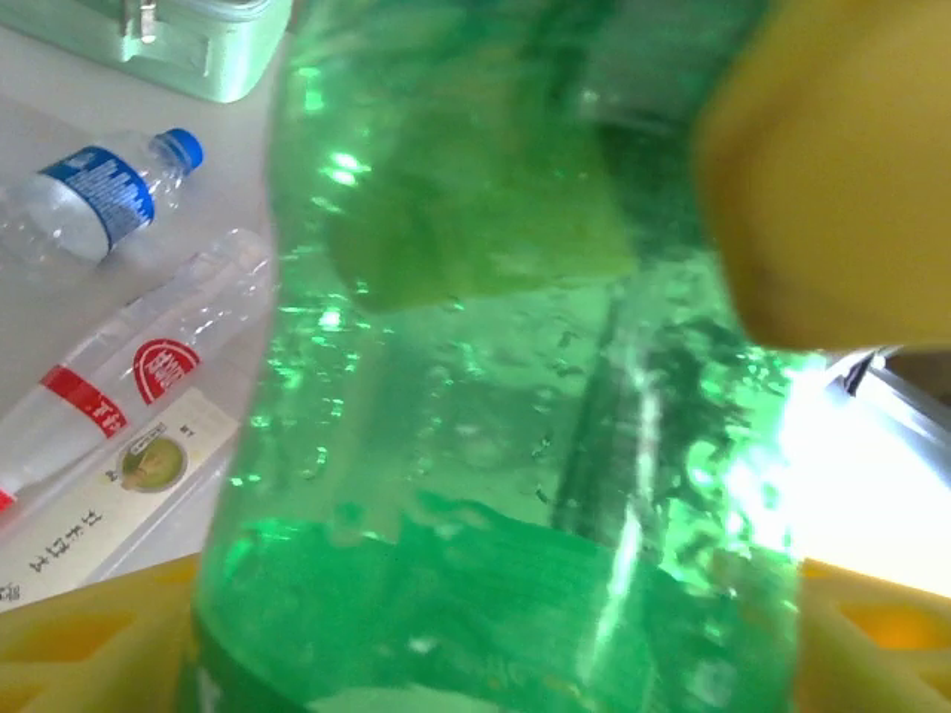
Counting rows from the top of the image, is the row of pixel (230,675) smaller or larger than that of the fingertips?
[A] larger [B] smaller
A
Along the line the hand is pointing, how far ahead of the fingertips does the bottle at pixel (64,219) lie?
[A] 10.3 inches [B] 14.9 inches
A
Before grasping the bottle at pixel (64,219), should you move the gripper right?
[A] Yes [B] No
B
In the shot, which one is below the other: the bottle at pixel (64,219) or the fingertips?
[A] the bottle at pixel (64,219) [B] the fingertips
B
